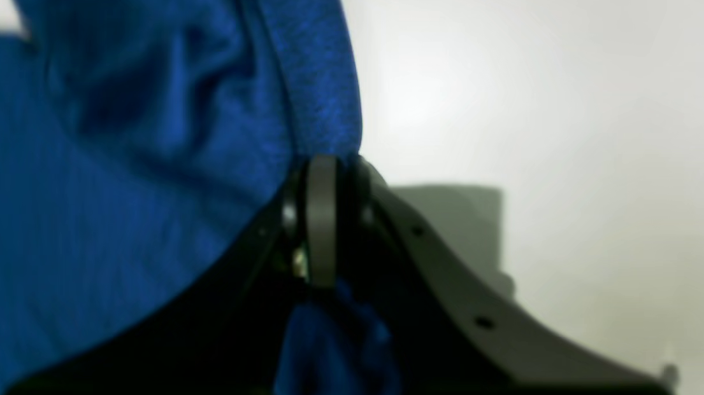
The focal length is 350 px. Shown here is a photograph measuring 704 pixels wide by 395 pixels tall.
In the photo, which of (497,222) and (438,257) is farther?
(497,222)

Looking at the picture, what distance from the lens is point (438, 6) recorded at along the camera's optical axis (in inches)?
4.93

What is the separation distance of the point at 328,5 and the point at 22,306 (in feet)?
0.593

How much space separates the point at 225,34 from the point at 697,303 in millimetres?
195

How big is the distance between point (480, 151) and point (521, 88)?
2.6 cm

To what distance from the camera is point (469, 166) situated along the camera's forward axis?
0.428 ft

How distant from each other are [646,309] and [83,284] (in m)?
0.222

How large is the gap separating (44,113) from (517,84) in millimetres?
184

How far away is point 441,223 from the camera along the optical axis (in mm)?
135

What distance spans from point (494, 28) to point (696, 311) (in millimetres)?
125

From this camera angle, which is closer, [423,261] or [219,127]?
[423,261]

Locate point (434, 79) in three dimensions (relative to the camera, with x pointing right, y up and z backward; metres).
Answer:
(0.030, 0.044, -0.129)

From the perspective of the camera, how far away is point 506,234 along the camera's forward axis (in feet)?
0.430

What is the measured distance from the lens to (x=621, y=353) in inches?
5.08

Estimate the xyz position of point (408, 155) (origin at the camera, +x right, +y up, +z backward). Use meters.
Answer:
(0.022, 0.016, -0.134)

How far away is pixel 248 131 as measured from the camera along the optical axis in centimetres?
12.8

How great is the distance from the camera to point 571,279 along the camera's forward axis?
12.9cm

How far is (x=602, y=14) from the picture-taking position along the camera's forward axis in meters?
0.116

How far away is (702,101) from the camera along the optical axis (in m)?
0.114

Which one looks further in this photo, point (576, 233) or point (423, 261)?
point (576, 233)

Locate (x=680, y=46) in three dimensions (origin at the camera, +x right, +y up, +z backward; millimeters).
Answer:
(109, 50, -113)
